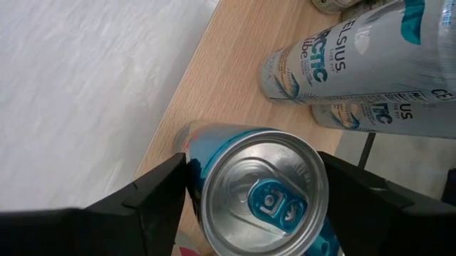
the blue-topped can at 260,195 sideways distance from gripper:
right: 0.2 centimetres
